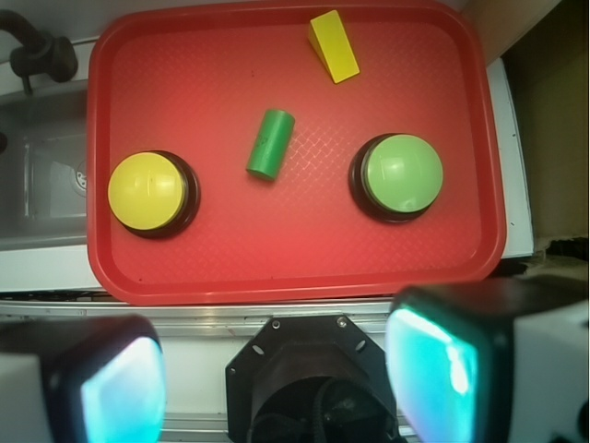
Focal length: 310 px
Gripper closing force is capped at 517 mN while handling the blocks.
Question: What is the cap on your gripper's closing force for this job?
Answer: The closing force is capped at 517 mN.

Question: Please tell me the depth of pixel (74, 209) as seen from the camera. Reply in plain English.
Answer: Measured from the camera, pixel (74, 209) is 30.0cm away.

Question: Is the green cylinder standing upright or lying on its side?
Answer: Lying on its side

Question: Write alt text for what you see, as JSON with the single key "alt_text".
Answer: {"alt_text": "Top-down view of a red tray beside a sink, holding two round push buttons and two small toy blocks, with gripper fingers at the bottom edge"}

Question: Tell me the distance from the viewpoint to the green button at (402, 172). Reply in plain English.
Answer: From the lens, the green button at (402, 172) is about 26.7cm away.

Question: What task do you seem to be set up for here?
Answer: Pressing buttons or picking up blocks

Question: Compute the depth of pixel (577, 246) in camera coordinates. Reply in plain English.
Answer: From the viewpoint of this photo, pixel (577, 246) is 27.8cm away.

